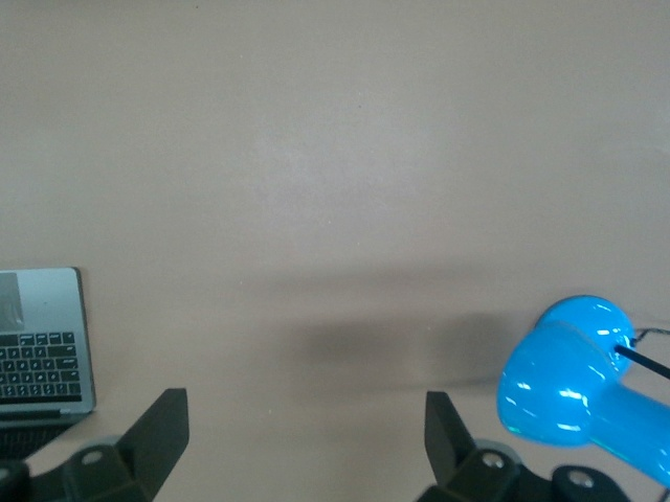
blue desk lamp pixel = (575,383)
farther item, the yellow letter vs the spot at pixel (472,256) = Not found
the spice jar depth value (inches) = Spice jar not visible
